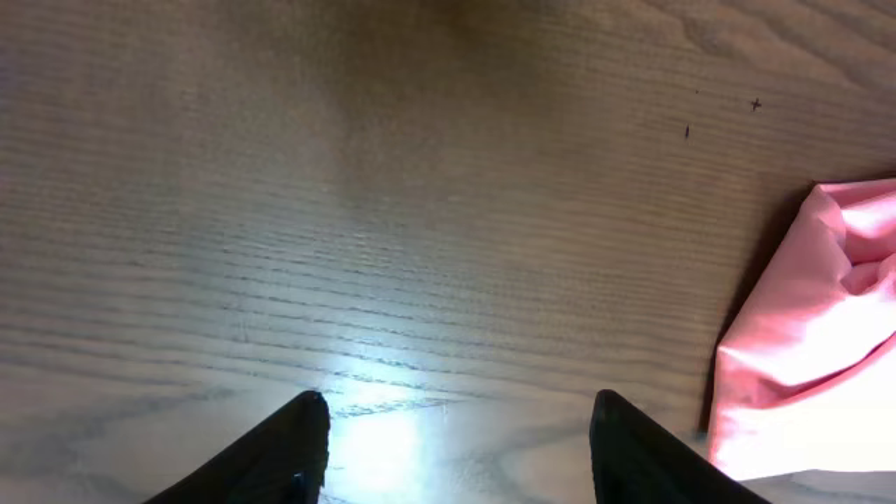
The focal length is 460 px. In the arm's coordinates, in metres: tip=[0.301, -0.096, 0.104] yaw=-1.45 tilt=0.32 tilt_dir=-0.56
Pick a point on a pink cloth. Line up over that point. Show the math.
Pink cloth: at (804, 408)
Spot straight below the gripper: (396, 276)
Error right in the picture ≈ 0.213 m
Error up in the picture ≈ -0.076 m
Picture right, in the arm's axes = (cos(yaw), sin(yaw)) = (cos(-1.45), sin(-1.45)) = (0.121, -0.993)
Picture up, in the arm's axes = (-sin(yaw), cos(yaw)) = (0.993, 0.121)
Move = error right × picture right + error up × picture up = 0.213 × (0.121, -0.993) + (-0.076) × (0.993, 0.121) = (-0.050, -0.221) m
Goal = tip + move = (0.301, -0.096) + (-0.050, -0.221) = (0.251, -0.317) m
Length of the move = √((-0.050)² + (-0.221)²) = 0.227 m
Lined up before the move (within 0.02 m)? 0.227 ≥ 0.02, so no
